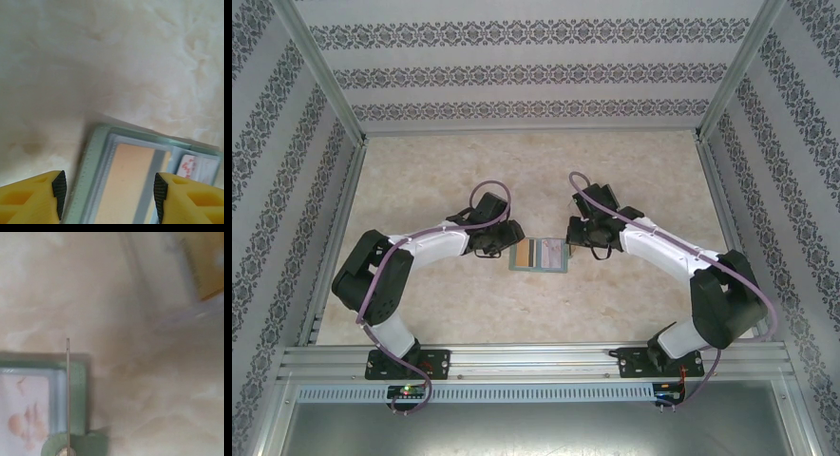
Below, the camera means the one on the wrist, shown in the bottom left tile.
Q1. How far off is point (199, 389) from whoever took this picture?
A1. 16.4 cm

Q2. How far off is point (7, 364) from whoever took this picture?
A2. 17.7 cm

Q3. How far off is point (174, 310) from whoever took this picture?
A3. 16.5 cm

